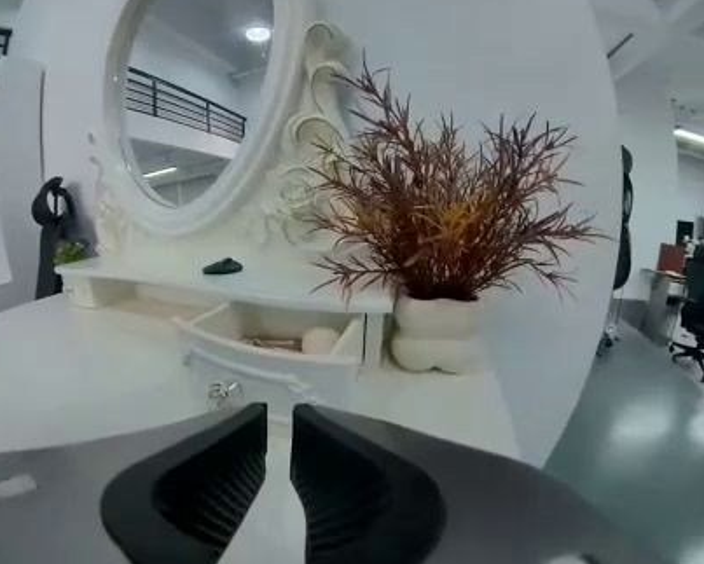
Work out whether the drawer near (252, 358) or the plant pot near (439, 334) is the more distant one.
The plant pot.
